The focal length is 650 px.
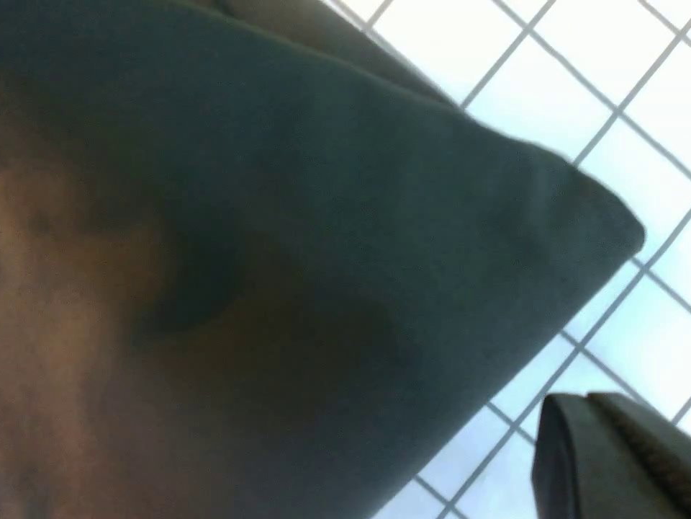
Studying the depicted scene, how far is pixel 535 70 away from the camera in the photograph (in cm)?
25.9

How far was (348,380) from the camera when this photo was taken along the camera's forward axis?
9.05 inches

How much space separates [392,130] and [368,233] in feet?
0.131

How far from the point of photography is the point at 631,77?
0.851 ft

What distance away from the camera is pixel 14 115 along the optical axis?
23.3cm

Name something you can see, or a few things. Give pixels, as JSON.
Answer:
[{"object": "shirt", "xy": [237, 252]}]

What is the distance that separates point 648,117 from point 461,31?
8.1 cm

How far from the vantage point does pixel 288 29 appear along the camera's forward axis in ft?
0.819

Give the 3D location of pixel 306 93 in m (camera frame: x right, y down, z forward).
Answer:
(-0.014, -0.061, 0.242)

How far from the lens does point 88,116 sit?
9.26 inches

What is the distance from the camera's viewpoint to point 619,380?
25.5 cm

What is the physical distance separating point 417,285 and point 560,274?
2.11 inches

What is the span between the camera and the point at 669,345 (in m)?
0.256

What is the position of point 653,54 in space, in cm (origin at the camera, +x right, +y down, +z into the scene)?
(12.2, -8.1, 26.0)

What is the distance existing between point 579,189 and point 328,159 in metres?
0.094
